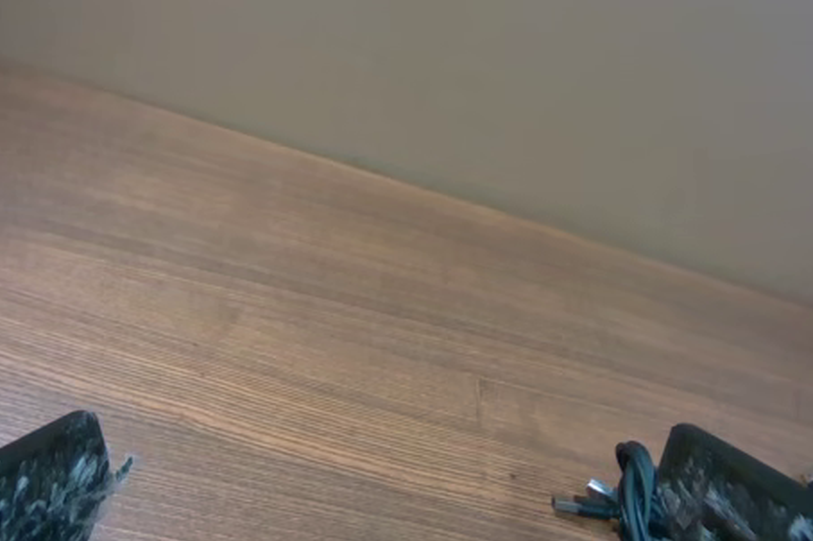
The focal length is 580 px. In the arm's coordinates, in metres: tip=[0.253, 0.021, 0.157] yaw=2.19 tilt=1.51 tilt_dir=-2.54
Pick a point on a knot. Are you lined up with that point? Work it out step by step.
Knot: at (640, 491)
Spot straight below the gripper: below the image
Gap right in the image: about 0.177 m
Gap up in the image: about 0.133 m
Image right, in the arm's axes = (cos(yaw), sin(yaw)) = (cos(2.19), sin(2.19)) = (-0.580, 0.814)
Image up, in the arm's axes = (-sin(yaw), cos(yaw)) = (-0.814, -0.580)
Move = gap right * image right + gap up * image up = 0.177 * (-0.580, 0.814) + 0.133 * (-0.814, -0.580) = (-0.211, 0.067) m
New position = tip + move = (0.253, 0.021) + (-0.211, 0.067) = (0.042, 0.088) m
Distance to move = sqrt((-0.211)^2 + 0.067^2) = 0.221 m
Lined up (within 0.02 m)? 0.221 >= 0.02, so no
